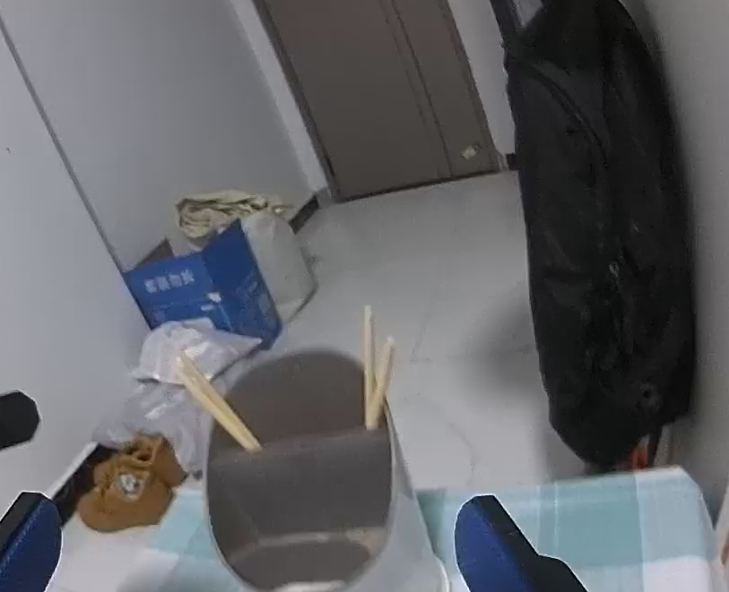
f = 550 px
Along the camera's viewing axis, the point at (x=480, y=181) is 2438 millimetres out.
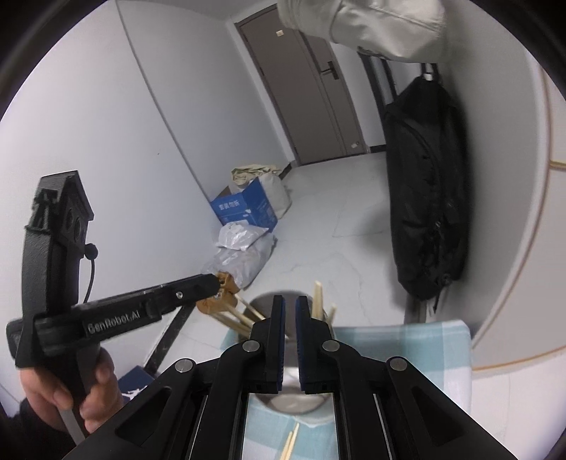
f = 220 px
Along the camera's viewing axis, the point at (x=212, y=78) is 1356 millimetres out.
